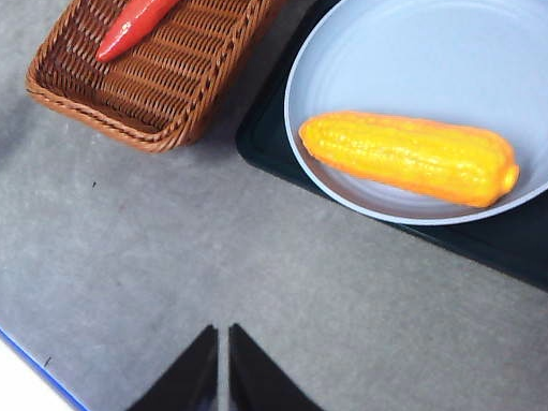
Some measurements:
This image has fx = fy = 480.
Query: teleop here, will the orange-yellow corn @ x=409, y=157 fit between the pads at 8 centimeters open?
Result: Yes
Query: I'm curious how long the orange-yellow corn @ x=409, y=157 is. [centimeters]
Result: 13.3 centimeters or so.
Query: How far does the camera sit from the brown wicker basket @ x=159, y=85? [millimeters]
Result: It's 437 millimeters away.
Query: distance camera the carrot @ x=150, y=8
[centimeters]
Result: 44.0 centimeters.
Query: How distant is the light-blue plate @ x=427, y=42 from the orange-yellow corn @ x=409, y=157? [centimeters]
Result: They're about 11.7 centimeters apart.
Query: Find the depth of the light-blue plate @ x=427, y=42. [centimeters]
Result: It's 35.3 centimeters away.
